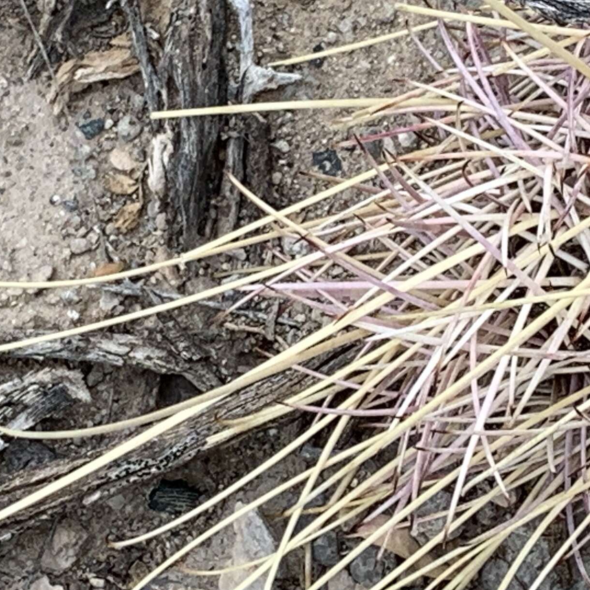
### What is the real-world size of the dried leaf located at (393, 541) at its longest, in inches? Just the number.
0.8

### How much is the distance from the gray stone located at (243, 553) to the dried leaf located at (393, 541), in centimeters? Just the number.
3.3

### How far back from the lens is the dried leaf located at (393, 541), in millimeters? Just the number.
350

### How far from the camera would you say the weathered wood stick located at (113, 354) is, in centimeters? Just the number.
34.8

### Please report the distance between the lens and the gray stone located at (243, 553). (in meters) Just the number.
0.354

